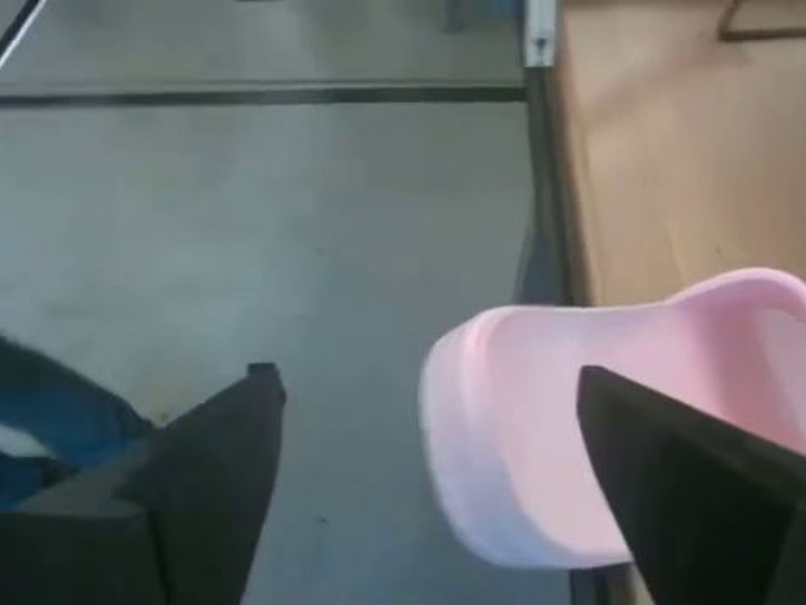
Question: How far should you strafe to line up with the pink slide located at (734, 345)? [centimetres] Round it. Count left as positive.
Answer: -12

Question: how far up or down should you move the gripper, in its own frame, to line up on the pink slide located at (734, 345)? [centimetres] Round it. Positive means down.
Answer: 3

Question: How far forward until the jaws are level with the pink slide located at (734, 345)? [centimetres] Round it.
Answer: 9

